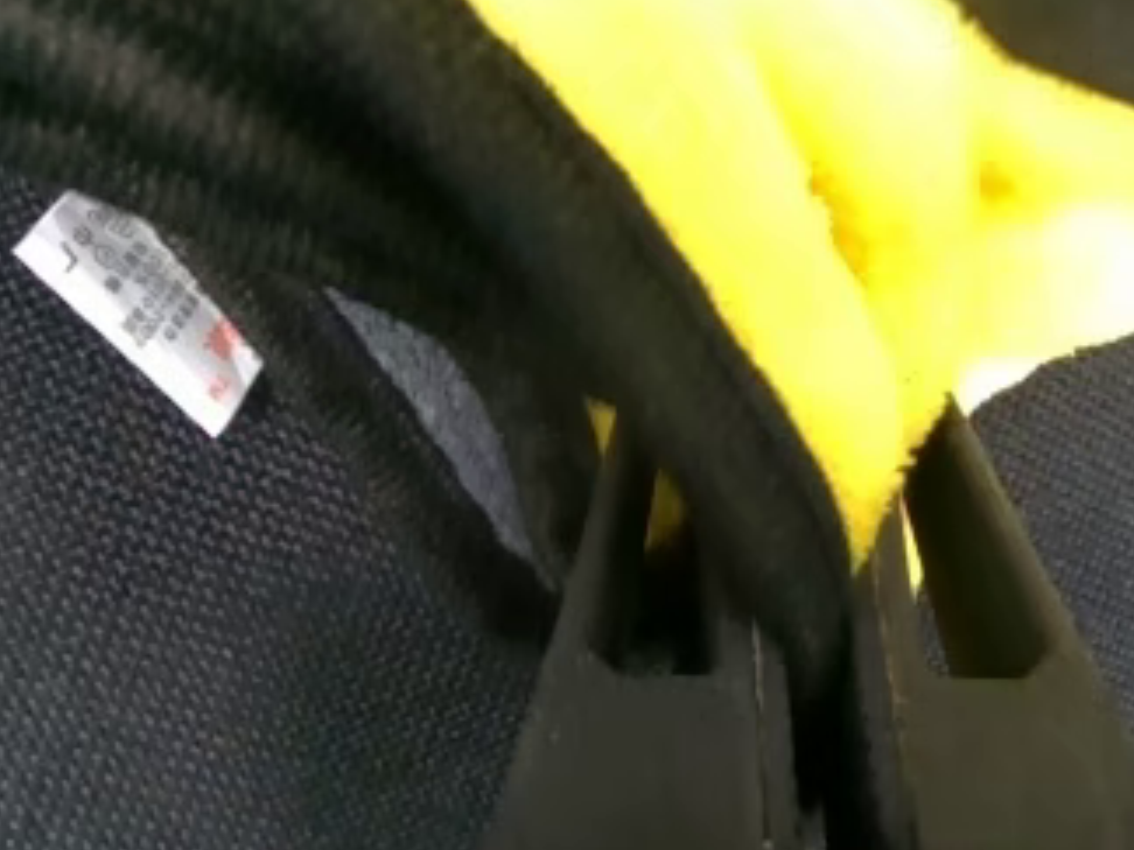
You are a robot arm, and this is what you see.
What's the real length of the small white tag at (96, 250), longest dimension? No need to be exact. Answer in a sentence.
It measures roughly 1 inch.
